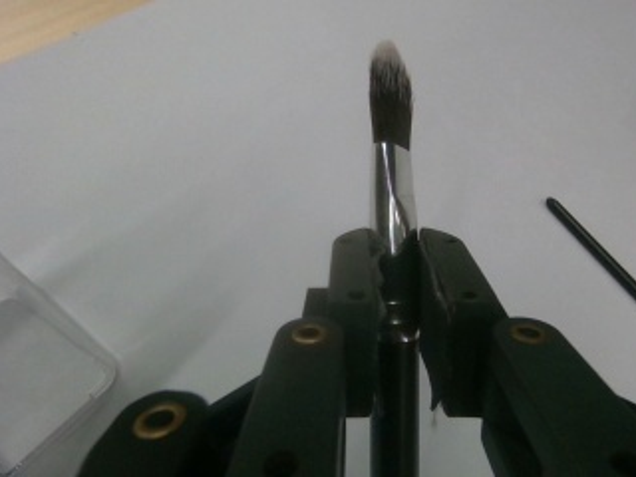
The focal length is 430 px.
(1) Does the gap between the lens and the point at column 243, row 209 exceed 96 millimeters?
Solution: yes
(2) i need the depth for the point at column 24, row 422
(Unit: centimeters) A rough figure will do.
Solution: 15 centimeters
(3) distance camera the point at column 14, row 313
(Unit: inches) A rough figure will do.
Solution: 7 inches
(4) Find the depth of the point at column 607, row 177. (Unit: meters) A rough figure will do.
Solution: 0.24 meters
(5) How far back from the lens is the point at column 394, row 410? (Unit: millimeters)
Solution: 84 millimeters
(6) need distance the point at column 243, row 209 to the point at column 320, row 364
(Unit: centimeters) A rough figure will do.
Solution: 16 centimeters
